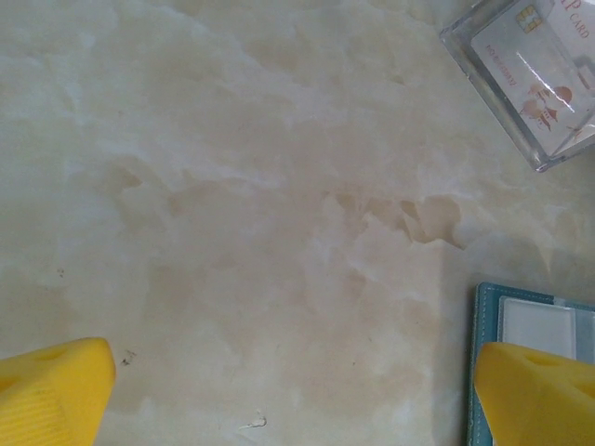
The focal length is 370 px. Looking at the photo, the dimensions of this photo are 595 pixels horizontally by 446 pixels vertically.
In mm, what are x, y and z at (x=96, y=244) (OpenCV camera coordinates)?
(-71, 7, 133)

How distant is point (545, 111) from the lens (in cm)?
21.3

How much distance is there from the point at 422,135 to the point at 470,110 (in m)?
0.04

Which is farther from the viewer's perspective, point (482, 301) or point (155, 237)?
point (482, 301)

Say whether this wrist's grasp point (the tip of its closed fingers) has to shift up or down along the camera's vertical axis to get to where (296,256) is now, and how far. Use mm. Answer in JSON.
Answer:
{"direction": "up", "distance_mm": 21}

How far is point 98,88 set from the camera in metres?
0.14

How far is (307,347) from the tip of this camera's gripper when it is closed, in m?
0.07

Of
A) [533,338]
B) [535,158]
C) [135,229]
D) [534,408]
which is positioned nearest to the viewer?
[534,408]

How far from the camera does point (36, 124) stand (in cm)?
13.1

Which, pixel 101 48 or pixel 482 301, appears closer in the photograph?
pixel 101 48

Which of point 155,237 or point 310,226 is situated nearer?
point 155,237

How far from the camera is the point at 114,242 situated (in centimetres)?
13.5

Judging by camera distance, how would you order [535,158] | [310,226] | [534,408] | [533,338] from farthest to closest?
[535,158] → [533,338] → [310,226] → [534,408]

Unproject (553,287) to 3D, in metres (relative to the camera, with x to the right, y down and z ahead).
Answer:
(0.159, 0.037, 0.219)

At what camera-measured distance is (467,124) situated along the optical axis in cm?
20.9

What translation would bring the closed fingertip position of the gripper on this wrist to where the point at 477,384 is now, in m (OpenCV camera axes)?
(0.048, 0.007, 0.000)

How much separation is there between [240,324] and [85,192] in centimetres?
7.7

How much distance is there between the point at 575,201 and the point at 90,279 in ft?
0.93

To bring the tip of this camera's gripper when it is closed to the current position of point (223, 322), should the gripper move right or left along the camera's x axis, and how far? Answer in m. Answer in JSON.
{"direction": "left", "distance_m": 0.028}

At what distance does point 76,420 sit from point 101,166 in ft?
0.30

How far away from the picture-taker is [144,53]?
0.15 metres

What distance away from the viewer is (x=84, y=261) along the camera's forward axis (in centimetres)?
13.1

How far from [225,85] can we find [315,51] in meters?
0.05

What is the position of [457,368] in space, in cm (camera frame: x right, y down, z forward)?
(8.5, 7.2, 18.5)

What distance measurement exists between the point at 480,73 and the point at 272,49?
0.13 meters

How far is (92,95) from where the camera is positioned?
0.14m

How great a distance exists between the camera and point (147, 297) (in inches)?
5.39
